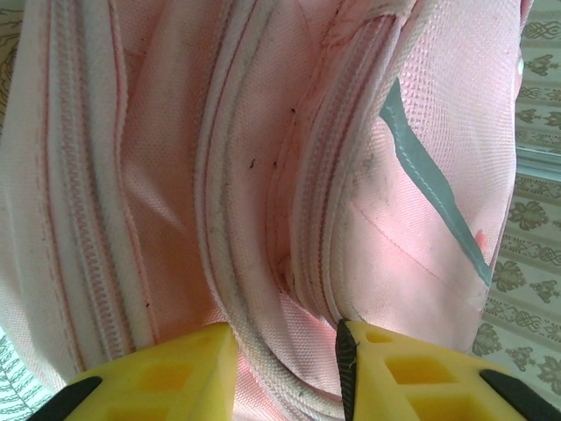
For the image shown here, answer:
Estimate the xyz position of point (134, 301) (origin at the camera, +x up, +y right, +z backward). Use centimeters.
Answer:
(-2.0, -3.3, -7.4)

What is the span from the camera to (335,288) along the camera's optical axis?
0.093 metres

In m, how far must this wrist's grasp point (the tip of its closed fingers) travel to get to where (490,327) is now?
0.758

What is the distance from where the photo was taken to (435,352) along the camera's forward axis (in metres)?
0.072

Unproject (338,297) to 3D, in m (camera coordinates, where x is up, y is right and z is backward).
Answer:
(-0.024, 0.015, -0.094)

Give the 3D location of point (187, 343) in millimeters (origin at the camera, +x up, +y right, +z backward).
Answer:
(-30, -22, -77)

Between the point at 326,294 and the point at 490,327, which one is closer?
the point at 326,294

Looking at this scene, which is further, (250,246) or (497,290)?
(497,290)

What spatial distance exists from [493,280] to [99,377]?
818mm

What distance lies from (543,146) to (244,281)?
0.843 m

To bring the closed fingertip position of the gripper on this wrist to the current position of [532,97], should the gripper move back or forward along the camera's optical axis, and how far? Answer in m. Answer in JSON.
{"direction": "forward", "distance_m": 0.499}

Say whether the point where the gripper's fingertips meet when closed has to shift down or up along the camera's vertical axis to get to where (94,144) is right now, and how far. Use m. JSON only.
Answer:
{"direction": "up", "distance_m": 0.048}

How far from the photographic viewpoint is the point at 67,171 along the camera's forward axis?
0.067 meters

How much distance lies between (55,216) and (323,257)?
0.202 feet

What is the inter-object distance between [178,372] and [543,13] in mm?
602

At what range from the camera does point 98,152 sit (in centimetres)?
6.8

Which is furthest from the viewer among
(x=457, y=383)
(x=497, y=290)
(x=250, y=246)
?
(x=497, y=290)

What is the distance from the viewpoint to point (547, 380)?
62.5 cm

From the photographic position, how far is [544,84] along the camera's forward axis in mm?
554

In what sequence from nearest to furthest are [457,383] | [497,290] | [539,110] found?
[457,383] → [539,110] → [497,290]

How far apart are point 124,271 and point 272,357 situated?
0.044 meters

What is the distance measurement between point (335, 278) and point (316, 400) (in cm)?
3.6

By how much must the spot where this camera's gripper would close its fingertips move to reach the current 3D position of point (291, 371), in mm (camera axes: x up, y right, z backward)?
(-11, 0, -1)

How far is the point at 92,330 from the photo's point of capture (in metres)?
0.073

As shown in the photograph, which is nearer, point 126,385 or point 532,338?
point 126,385

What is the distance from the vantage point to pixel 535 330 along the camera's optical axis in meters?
0.657

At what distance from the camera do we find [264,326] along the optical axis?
0.294 ft
